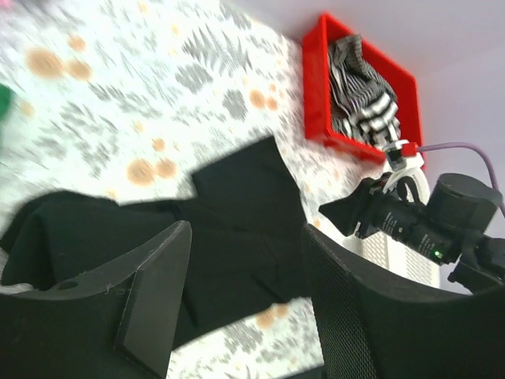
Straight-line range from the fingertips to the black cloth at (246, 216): 39.4 cm.
